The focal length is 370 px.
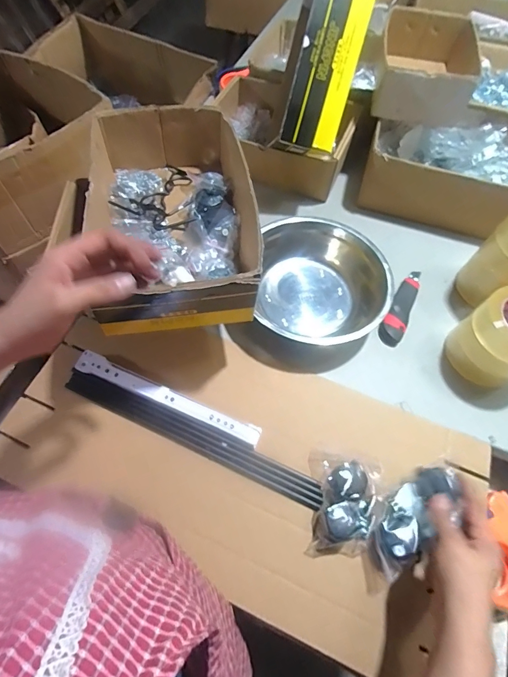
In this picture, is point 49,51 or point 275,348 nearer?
point 275,348

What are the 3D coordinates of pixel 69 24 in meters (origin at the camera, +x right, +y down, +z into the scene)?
(-0.474, -0.802, 0.870)

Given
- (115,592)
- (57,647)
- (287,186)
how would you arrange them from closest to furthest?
(57,647) → (115,592) → (287,186)

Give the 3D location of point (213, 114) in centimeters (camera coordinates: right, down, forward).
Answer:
(-6.9, -36.4, 57.9)

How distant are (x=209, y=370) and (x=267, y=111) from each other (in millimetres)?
614

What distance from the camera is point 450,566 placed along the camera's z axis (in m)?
0.402

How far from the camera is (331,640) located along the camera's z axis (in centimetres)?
45.9

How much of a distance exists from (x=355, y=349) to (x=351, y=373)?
0.144ft

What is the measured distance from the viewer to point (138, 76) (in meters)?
1.081

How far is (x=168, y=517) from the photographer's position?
51.6 centimetres

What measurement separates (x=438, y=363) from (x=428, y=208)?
318 mm

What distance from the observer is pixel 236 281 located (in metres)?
0.426

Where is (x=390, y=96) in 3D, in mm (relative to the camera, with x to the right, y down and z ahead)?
(249, -447, 680)

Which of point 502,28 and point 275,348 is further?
point 502,28

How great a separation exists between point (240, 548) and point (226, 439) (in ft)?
0.452

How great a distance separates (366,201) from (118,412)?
61.7 cm

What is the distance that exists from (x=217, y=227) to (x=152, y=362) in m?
0.239

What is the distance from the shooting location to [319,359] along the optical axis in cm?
61.8

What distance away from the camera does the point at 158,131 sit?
58.7 centimetres

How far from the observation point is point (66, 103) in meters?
0.814

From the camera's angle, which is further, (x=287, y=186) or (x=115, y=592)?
(x=287, y=186)

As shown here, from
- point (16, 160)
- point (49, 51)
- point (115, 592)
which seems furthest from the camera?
point (49, 51)

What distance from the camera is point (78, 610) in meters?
0.215
